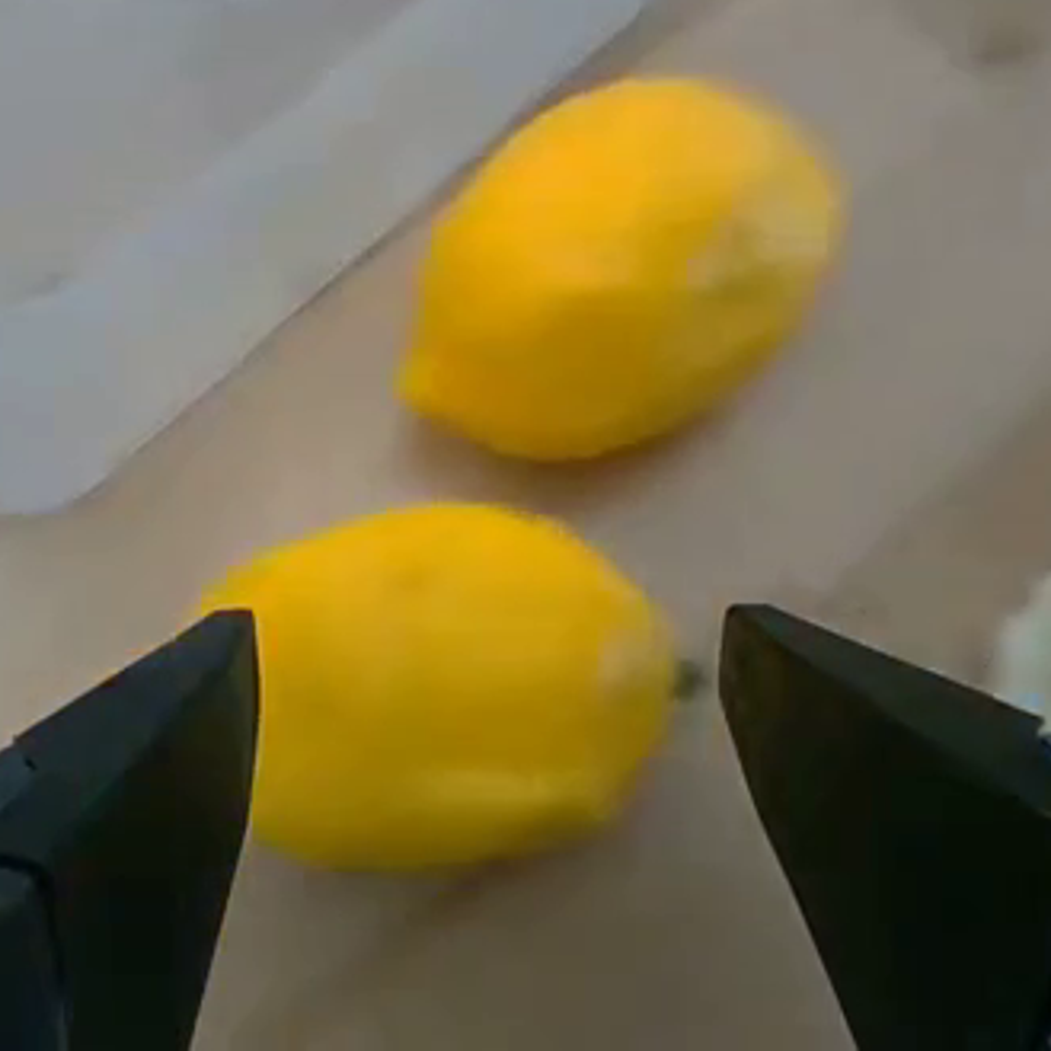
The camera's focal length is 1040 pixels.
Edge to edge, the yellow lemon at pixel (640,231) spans 2.6 in.
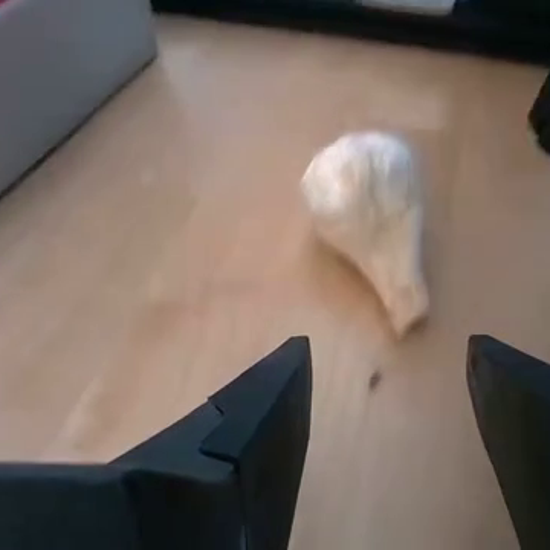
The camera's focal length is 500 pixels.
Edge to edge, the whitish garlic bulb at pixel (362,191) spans 1.1 in.
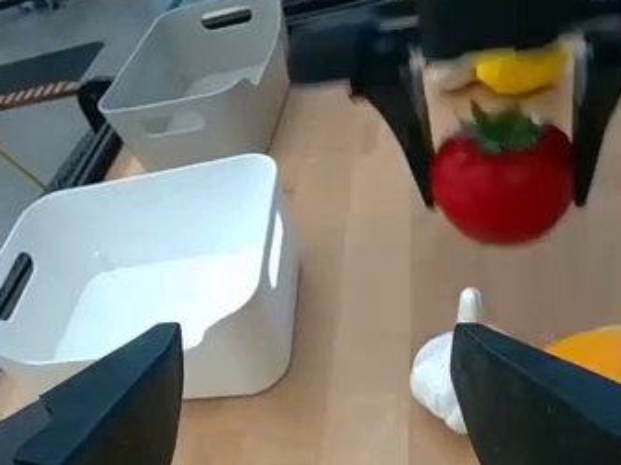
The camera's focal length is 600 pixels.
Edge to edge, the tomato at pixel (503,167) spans 2.5 in.
